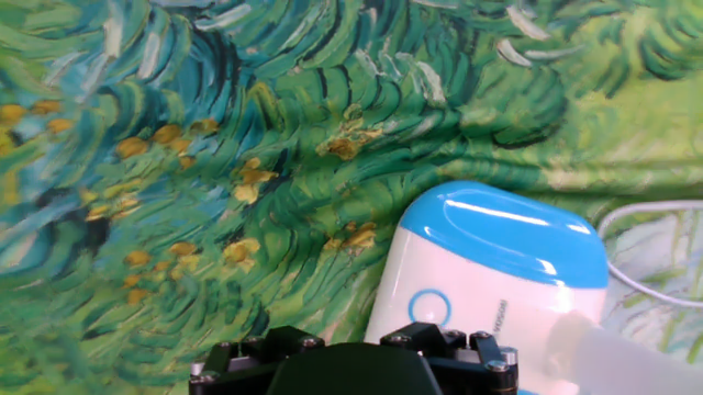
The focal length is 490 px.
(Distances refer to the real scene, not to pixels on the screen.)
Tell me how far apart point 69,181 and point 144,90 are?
0.219 feet

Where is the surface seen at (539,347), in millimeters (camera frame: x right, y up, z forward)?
(119, -92, 322)

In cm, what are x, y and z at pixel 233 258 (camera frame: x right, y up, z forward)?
(-7.5, -3.3, 30.6)

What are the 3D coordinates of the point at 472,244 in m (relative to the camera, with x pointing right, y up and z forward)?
(0.074, -0.025, 0.312)

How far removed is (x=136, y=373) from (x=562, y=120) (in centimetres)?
32.3

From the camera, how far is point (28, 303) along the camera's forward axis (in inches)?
11.16

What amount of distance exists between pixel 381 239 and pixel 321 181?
56 mm

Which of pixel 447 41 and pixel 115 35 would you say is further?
pixel 447 41

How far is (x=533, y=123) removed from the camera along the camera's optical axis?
0.34m

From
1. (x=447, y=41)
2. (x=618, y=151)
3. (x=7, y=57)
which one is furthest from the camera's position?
(x=618, y=151)

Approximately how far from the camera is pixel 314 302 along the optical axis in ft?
1.05

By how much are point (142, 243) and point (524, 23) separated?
0.933 feet

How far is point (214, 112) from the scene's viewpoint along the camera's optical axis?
29.8 centimetres

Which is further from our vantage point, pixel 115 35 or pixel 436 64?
pixel 436 64

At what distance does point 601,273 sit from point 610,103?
0.12m

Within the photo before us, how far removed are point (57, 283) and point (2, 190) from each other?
6.0 centimetres

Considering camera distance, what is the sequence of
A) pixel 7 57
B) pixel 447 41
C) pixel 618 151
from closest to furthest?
pixel 7 57 → pixel 447 41 → pixel 618 151

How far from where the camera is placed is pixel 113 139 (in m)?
0.29

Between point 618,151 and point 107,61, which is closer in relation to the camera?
point 107,61

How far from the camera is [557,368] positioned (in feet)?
1.06

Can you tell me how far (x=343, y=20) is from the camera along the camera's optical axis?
1.024 ft

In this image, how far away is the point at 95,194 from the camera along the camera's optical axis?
287 mm

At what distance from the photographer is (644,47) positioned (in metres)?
0.36
